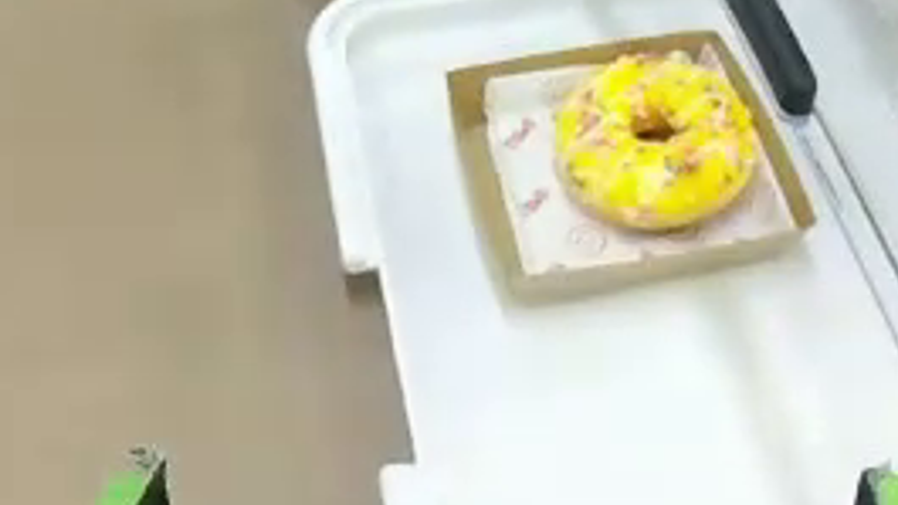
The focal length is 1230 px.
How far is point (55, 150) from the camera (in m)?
0.613
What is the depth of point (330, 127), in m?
0.585
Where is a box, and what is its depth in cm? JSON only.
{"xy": [686, 255], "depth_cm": 52.9}
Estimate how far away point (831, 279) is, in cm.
53.5
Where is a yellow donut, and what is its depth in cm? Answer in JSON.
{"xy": [655, 137], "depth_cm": 57.3}
